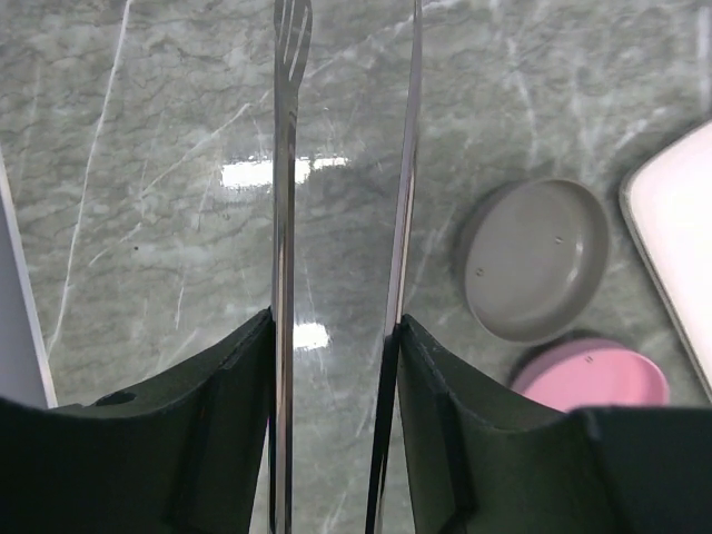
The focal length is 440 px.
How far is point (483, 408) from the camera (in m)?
0.072
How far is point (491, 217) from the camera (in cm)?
28.3
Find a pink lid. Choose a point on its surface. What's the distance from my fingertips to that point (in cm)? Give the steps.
Where the fingertips would meet: pixel (337, 321), depth: about 14.9 cm
Pink lid: pixel (584, 372), depth: about 31.5 cm
Ahead = object depth - fingertip depth = 31.5 - 14.9 = 16.6 cm
Right of the fingertips: about 17.3 cm
Down from the fingertips: about 5.7 cm
Total distance = sqrt(ahead^2 + right^2 + down^2) = sqrt(16.6^2 + 17.3^2 + 5.7^2) = 24.6 cm
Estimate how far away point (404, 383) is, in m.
0.122
